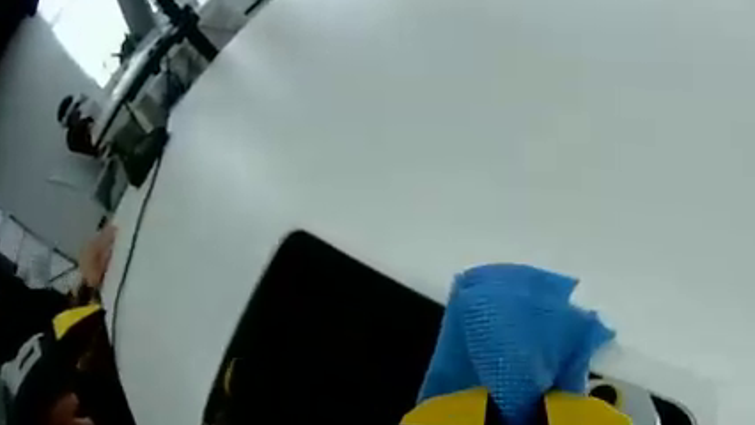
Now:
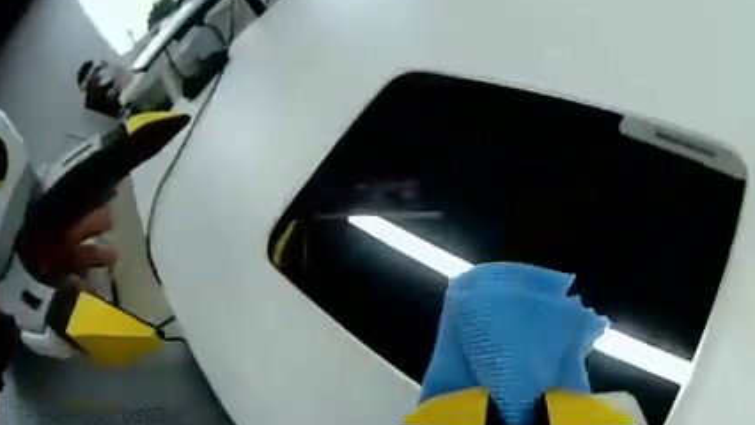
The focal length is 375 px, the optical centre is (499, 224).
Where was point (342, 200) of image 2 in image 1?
[257, 412]
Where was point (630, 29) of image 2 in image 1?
[584, 153]
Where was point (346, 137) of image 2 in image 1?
[251, 323]
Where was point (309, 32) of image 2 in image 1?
[231, 121]
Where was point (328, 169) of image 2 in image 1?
[240, 363]
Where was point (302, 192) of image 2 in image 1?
[223, 384]
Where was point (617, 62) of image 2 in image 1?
[558, 232]
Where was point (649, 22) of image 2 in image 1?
[614, 135]
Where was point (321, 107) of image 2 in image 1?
[231, 258]
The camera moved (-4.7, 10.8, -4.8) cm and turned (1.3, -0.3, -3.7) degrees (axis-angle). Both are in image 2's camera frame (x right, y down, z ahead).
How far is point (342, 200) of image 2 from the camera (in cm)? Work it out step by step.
In image 1: (257, 412)
Lens distortion: too large to triangulate
Depth ≈ 19.5 cm
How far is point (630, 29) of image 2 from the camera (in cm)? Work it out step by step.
In image 1: (584, 153)
Lens distortion: too large to triangulate
Depth ≈ 22.2 cm
